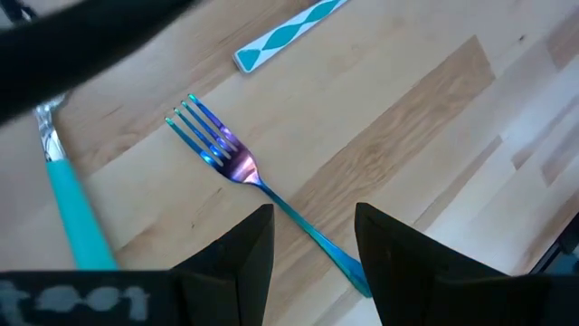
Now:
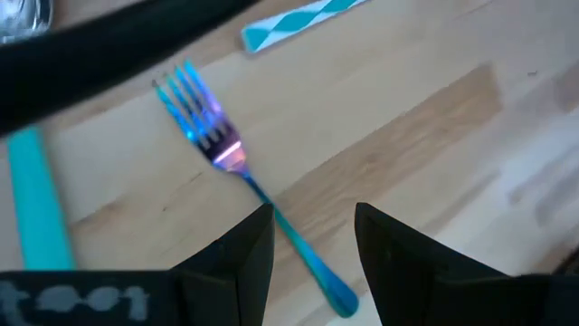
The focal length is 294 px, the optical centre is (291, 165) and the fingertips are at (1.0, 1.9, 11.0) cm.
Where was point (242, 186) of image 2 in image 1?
[258, 194]
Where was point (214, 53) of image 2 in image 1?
[214, 80]
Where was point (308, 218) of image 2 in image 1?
[323, 214]
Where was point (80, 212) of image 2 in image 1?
[121, 241]
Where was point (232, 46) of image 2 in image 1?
[228, 70]
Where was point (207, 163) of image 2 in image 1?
[224, 179]
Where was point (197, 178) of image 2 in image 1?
[218, 194]
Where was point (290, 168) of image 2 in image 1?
[299, 171]
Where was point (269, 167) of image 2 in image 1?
[279, 174]
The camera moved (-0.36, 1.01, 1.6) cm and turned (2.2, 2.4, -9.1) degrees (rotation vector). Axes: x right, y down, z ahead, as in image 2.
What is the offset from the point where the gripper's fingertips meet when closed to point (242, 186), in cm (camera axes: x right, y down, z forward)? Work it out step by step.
Same point in image 1: (258, 194)
Lens distortion: small, but the shift is too small to rely on once the turn is undone
Estimated depth ≈ 18.8 cm
Right of the camera = (x - centre x) · depth / focal length = (242 - 291) · 18.8 / 294 = -3.1 cm
Down from the camera = (y - centre y) · depth / focal length = (186 - 165) · 18.8 / 294 = 1.3 cm
From the fingertips = (right, down, depth) - fingertips = (-3.1, 1.3, 18.8) - (1.0, 1.9, 11.0) = (-4.1, -0.6, 7.8) cm
Would the fingertips close on that exact spot? no
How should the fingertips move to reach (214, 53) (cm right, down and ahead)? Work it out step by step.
Same point in image 1: (214, 80)
Lens distortion: small
Corrected for the turn = (214, 80) rotated by (-2.2, -2.4, 9.1) degrees = (215, 79)
Parallax in y = 79 - 53 = 26 px
Pixels from centre = 79 - 165 = -86 px
Depth = (focal length · move down - pixels from centre · move ahead) / parallax = (294 · 1.01 - (-86) · 1.6) / 26 = (296.94 - (-137.6)) / 26 = 434.54 / 26 = 16.7 cm
Right of the camera = (x - centre x) · depth / focal length = (214 - 291) · 16.7 / 294 = -4.4 cm
Down from the camera = (y - centre y) · depth / focal length = (53 - 165) · 16.7 / 294 = -6.4 cm
From the fingertips = (right, down, depth) - fingertips = (-4.4, -6.4, 16.7) - (1.0, 1.9, 11.0) = (-5.4, -8.3, 5.7) cm
Would the fingertips close on that exact spot? no
